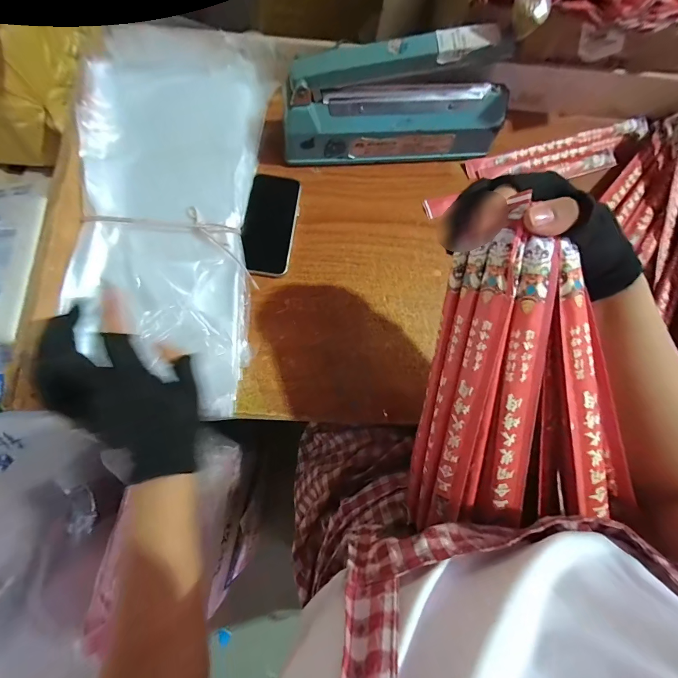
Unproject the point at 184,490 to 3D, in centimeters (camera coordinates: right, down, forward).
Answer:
(-13.7, 13.4, 29.7)

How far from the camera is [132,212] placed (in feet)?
1.454

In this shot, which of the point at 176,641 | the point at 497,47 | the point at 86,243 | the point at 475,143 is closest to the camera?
the point at 176,641

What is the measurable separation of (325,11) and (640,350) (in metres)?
0.854

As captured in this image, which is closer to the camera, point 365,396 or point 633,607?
point 633,607

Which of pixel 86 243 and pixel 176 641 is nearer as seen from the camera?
pixel 176 641

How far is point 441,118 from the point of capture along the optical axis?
456mm

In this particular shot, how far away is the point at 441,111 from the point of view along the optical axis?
0.448 metres

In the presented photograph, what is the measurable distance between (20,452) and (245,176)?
594 mm

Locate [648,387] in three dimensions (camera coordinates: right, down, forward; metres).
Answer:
(0.257, 0.040, 0.279)

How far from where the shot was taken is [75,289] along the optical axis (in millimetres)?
412

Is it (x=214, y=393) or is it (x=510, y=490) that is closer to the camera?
(x=510, y=490)

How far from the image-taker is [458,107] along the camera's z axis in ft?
1.469

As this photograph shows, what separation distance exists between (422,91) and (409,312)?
0.940 ft

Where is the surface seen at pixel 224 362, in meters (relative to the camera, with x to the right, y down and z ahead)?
(-0.143, 0.029, 0.421)

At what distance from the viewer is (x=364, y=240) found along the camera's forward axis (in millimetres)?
491

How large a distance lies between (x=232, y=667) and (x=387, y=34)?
4.318 ft

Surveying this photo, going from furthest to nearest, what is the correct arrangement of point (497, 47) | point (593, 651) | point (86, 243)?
point (86, 243), point (497, 47), point (593, 651)

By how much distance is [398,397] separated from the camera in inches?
17.74

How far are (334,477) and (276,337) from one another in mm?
197

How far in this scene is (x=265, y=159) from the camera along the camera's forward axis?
50.5cm

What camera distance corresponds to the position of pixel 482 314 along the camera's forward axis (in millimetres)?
250

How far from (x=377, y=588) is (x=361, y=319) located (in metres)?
0.319
